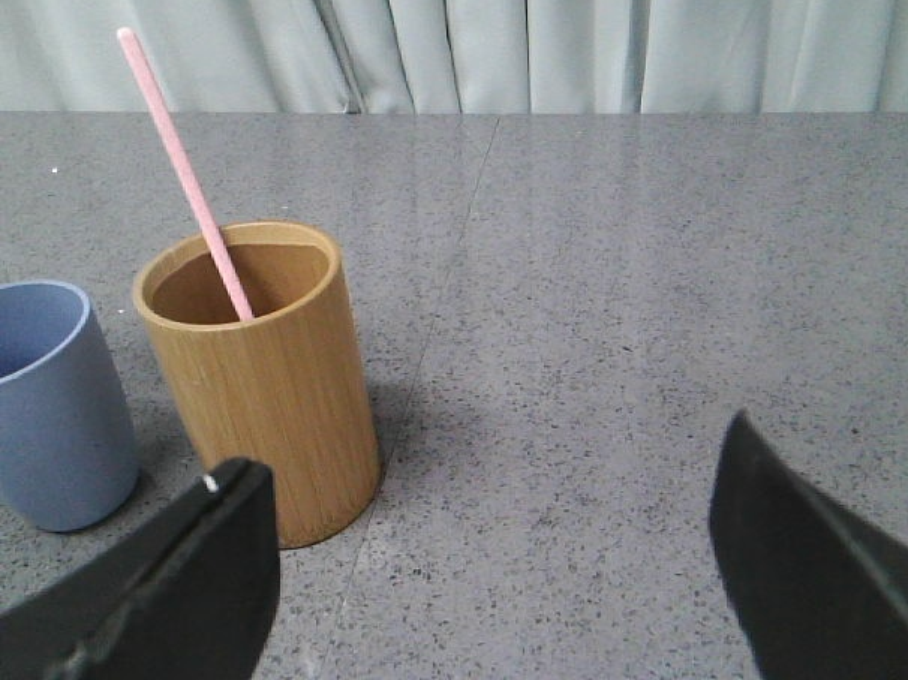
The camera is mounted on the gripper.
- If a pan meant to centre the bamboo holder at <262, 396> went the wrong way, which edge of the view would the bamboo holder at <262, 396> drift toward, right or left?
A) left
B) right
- A)
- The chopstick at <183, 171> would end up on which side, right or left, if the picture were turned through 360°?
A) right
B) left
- B)
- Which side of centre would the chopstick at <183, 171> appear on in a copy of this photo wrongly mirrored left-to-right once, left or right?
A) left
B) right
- B)
